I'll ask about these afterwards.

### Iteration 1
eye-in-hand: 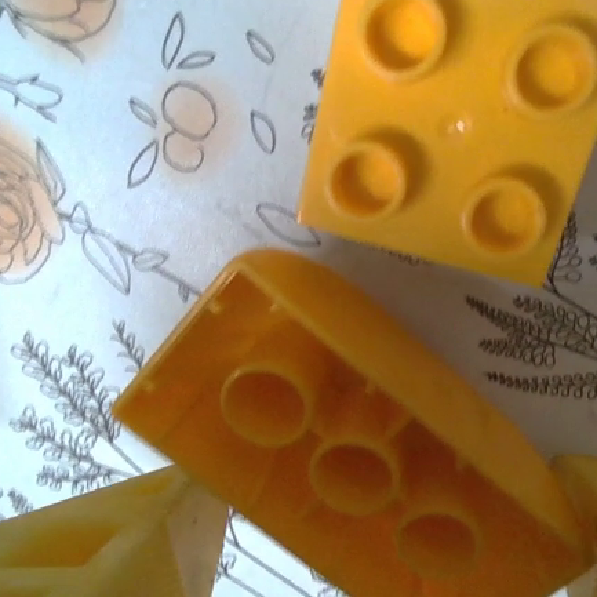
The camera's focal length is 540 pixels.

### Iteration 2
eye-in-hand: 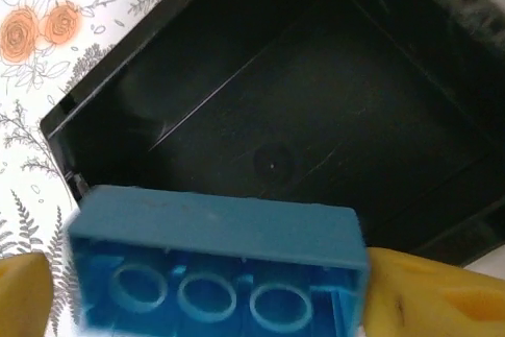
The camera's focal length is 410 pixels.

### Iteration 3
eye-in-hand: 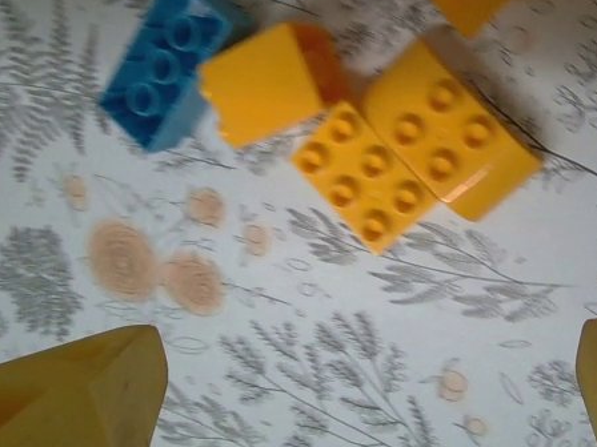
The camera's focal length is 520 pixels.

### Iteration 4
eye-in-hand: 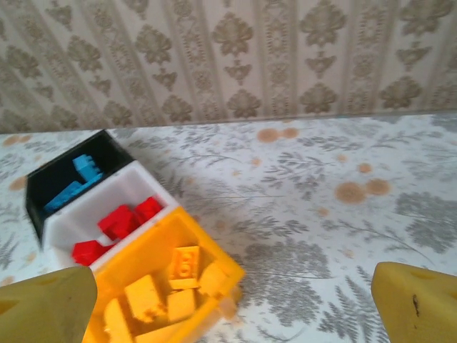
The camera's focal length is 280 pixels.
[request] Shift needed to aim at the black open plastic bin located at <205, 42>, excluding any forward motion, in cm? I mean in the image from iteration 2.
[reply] About 0.3 centimetres right and 2.8 centimetres up.
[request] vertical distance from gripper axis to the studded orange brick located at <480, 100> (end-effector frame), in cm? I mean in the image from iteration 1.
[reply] The studded orange brick located at <480, 100> is 6.4 centimetres up.
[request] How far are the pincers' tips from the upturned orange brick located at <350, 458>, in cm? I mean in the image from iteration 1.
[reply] Close to 2.1 centimetres.
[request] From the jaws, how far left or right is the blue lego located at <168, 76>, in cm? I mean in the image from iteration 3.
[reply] Estimate: 7.6 centimetres left.
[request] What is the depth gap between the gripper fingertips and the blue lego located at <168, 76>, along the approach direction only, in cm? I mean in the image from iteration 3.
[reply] The blue lego located at <168, 76> is 12.3 centimetres ahead.
